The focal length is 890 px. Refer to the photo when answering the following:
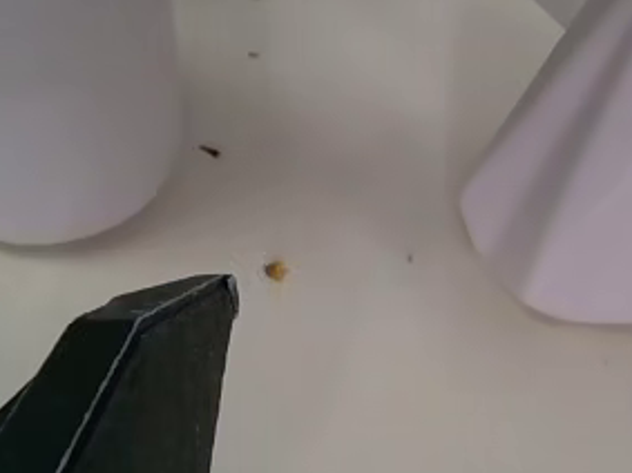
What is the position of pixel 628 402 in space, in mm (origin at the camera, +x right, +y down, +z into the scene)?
(98, 52, 269)

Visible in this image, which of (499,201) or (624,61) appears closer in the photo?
(624,61)

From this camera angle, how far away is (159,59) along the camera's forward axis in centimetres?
23.4

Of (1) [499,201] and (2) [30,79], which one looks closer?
(2) [30,79]

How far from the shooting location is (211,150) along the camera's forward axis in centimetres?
29.7

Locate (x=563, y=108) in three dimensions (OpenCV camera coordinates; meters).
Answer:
(0.067, -0.035, 0.233)

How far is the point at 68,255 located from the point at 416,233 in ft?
0.354

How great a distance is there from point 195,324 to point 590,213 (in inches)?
6.76

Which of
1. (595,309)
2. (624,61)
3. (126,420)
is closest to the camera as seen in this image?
(126,420)

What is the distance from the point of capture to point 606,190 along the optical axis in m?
0.232

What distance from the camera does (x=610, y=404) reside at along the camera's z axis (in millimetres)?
267

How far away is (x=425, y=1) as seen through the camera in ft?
1.200

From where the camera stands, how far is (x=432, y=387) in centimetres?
26.1

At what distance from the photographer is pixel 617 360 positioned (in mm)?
277

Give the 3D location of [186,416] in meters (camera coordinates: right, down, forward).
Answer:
(-0.012, 0.017, 0.088)

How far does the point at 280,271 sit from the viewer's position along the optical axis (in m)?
0.275

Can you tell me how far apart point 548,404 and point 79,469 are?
0.723 feet

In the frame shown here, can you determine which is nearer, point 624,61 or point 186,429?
point 186,429

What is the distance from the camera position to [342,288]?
27.6 centimetres

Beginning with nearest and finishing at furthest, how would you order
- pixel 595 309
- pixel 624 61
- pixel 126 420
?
pixel 126 420, pixel 624 61, pixel 595 309

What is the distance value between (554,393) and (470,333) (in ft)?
0.105

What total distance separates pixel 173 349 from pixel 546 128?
18.0 cm

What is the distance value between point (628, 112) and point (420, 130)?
0.114 m
